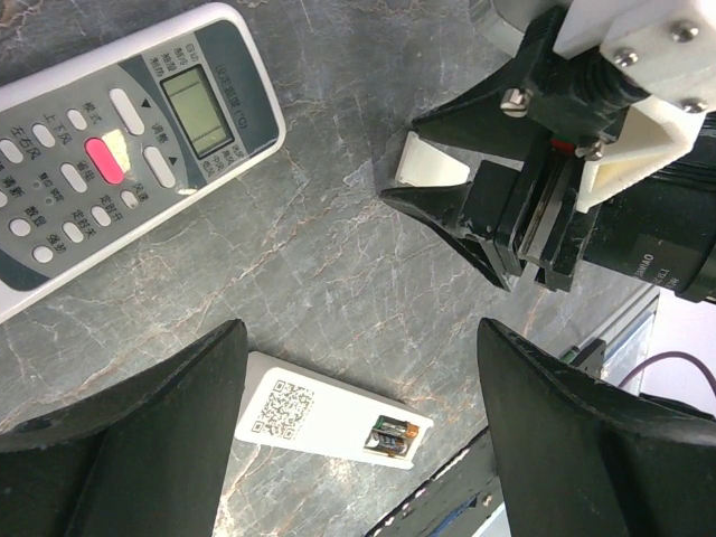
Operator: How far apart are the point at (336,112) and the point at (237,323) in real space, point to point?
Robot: 0.120 meters
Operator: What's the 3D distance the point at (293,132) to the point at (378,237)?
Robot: 0.077 meters
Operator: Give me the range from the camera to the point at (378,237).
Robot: 0.260 meters
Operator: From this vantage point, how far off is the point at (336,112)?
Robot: 0.219 meters
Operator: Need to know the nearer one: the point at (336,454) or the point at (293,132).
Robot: the point at (293,132)
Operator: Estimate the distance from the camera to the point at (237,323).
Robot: 0.140 meters
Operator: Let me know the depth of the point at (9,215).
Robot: 0.135 meters
